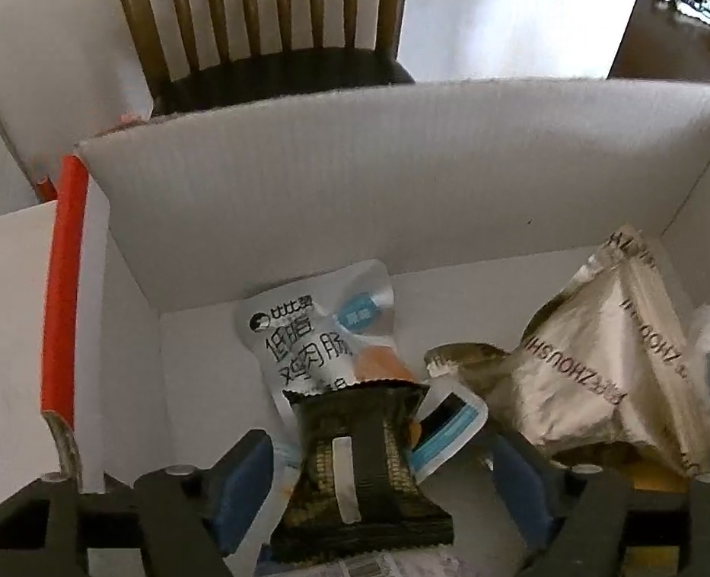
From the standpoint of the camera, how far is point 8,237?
0.923ft

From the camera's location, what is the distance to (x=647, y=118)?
203mm

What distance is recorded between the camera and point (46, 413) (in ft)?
0.402

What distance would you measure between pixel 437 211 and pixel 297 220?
5.8cm

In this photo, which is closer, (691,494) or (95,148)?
(691,494)

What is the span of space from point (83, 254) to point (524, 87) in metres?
0.156

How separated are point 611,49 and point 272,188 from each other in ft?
3.942

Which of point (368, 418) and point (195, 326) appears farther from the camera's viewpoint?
point (195, 326)

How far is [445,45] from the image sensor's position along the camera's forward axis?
39.76 inches

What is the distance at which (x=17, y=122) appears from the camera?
872mm

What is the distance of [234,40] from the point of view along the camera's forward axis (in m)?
0.860

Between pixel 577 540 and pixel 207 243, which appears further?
pixel 207 243

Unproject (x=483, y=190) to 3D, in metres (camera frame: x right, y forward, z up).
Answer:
(0.052, 0.226, 0.040)

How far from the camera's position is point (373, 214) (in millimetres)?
228

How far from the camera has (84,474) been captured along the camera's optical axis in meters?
0.127

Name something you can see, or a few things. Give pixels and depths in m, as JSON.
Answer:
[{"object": "cardboard box", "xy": [390, 164], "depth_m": 0.205}]

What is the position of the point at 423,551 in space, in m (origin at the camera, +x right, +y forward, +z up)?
(0.020, 0.156, -0.078)
